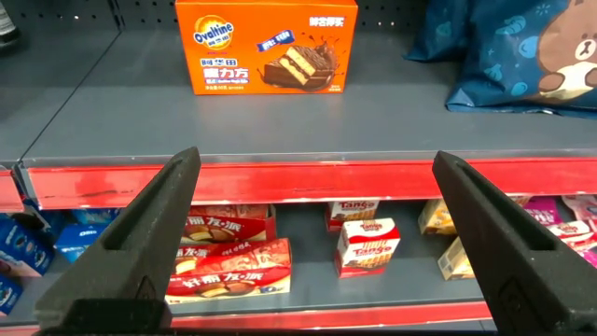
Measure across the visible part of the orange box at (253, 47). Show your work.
Actual size ≈ 16.4 cm
Opposite edges: (184, 47), (350, 47)
Size in pixels = 350 − 184 = 166 px
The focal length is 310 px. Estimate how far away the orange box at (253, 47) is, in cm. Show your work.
Depth = focal length × actual size ÷ size in pixels = 310 × 16.4 ÷ 166 = 30.6 cm
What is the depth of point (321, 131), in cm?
30.6
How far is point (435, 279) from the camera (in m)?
0.625
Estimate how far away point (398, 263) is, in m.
0.642
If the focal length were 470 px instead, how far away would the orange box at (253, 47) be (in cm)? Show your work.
Depth = focal length × actual size ÷ size in pixels = 470 × 16.4 ÷ 166 = 46.4 cm
